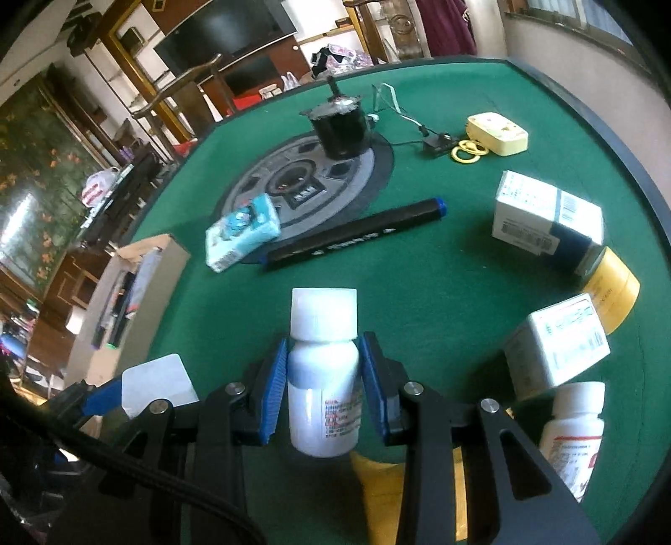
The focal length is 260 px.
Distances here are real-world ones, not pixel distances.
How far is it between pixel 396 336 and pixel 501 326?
62 millimetres

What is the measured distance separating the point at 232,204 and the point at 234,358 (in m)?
0.20

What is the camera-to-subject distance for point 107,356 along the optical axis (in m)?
0.25

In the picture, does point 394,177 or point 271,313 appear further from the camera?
point 394,177

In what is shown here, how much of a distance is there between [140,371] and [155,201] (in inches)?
19.66

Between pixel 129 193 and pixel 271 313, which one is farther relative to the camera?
pixel 129 193

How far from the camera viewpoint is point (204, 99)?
30.42 inches

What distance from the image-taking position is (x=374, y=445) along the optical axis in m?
0.11

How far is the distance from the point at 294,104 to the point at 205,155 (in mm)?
223

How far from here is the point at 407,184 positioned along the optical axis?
0.668 ft

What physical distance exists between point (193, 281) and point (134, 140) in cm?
347.3

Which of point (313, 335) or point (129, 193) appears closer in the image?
point (313, 335)

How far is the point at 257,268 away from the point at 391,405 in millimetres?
172

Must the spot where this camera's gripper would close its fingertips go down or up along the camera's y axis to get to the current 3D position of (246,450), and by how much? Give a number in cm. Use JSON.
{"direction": "down", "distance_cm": 7.5}

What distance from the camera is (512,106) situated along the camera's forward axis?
0.704 feet

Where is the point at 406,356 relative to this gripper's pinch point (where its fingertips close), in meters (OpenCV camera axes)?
(0.044, 0.007, 0.005)

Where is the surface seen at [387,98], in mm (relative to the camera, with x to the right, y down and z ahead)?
(97, -274, 320)

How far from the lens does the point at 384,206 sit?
7.84 inches

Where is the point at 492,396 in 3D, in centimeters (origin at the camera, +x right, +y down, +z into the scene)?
(8.7, 6.1, 10.2)

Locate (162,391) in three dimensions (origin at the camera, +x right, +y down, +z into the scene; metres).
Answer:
(-0.086, 0.061, 0.110)

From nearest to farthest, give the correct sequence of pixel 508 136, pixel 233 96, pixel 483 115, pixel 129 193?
pixel 508 136 → pixel 483 115 → pixel 129 193 → pixel 233 96

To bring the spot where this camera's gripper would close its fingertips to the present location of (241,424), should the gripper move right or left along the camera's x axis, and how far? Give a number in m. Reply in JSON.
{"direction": "left", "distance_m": 0.025}

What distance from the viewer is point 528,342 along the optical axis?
8.5 cm

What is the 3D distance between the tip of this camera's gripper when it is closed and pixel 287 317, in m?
0.06

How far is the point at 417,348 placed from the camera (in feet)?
0.44

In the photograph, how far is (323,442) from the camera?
9.3cm

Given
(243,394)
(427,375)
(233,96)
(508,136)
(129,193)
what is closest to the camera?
(243,394)
